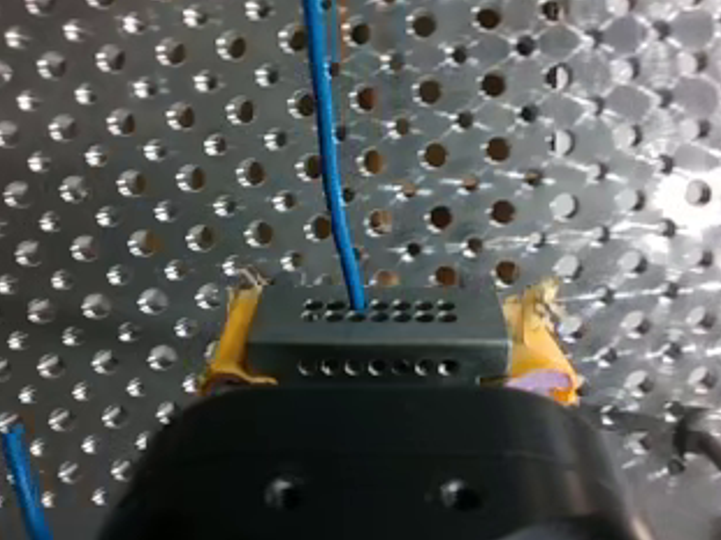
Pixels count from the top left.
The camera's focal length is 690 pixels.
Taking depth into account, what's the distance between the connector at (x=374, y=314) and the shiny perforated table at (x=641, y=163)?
roughly 5.5 in

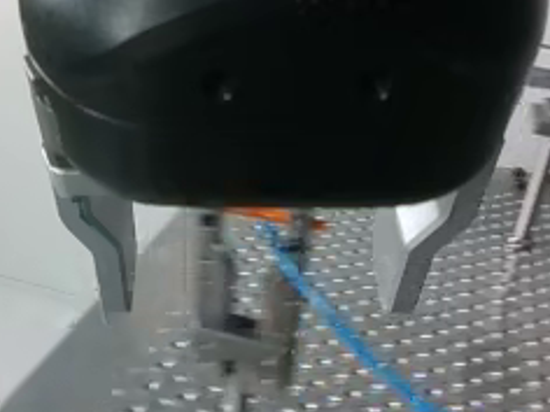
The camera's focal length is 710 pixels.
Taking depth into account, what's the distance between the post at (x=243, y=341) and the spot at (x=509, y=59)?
roughly 5.6 in

